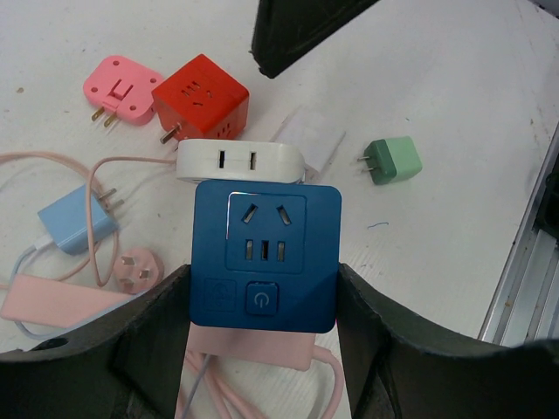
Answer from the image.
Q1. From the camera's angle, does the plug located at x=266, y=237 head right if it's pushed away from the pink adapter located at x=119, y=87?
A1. Yes

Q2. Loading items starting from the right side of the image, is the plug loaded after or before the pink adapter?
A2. Before

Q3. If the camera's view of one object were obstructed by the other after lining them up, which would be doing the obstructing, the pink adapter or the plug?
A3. The plug

